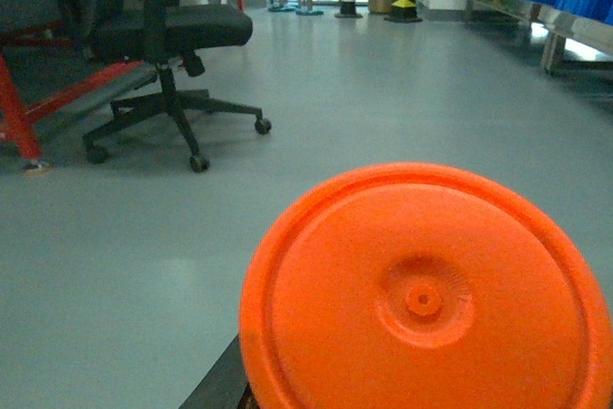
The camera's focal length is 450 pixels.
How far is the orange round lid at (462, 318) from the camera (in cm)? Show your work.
Physical size: about 5.3 cm
Edge pixels: (240, 318), (609, 318)
Size in the image = 609 - 240 = 369 px
Distance from the camera = focal length * physical size / size in the image = 450 * 5.3 / 369 = 6.5 cm
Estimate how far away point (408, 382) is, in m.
0.062
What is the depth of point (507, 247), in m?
0.064
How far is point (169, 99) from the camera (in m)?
1.544
